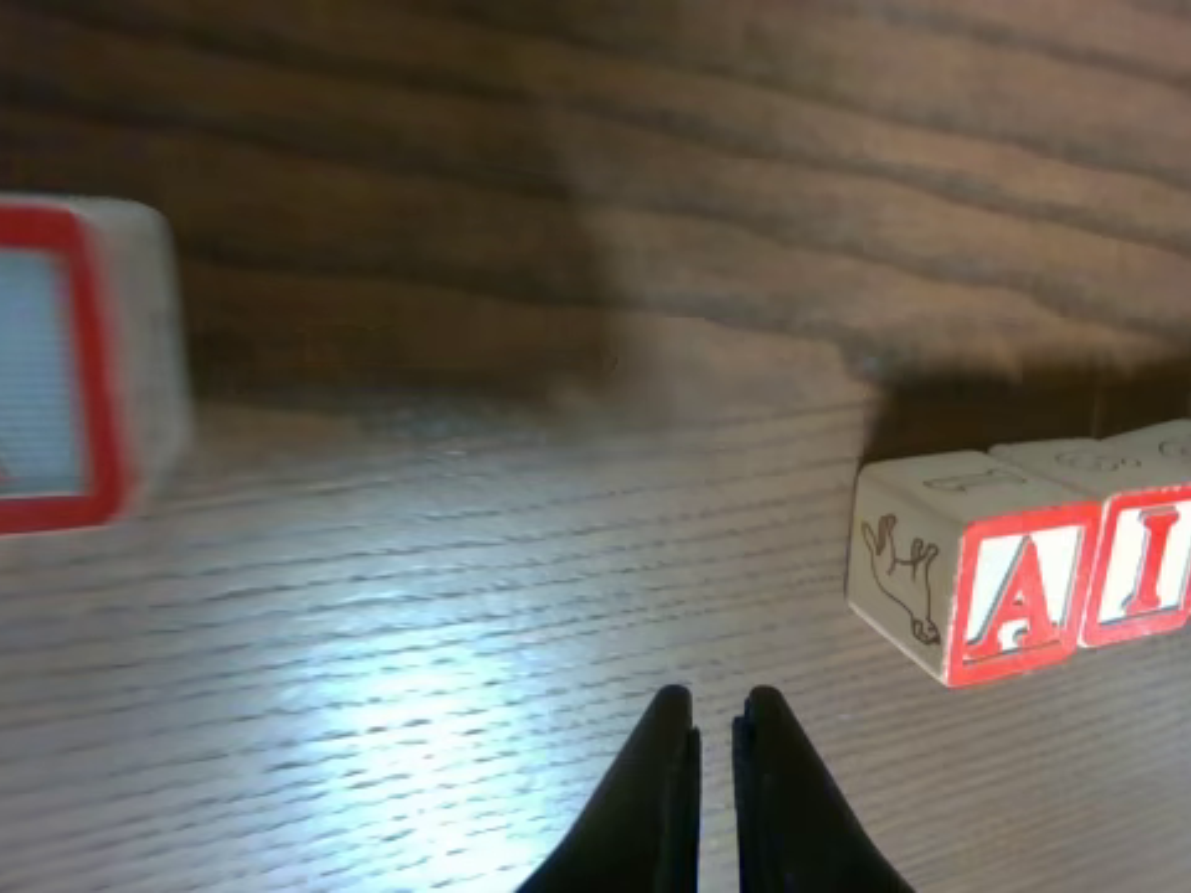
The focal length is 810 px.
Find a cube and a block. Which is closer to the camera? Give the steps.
Cube: pixel (1159, 499), depth ≈ 14.2 cm
Block: pixel (50, 408), depth ≈ 7.3 cm
Compare the depths: 7.3 < 14.2
Closer to the camera: block
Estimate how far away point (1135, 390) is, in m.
0.176
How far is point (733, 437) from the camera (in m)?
0.138
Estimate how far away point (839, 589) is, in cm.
15.7
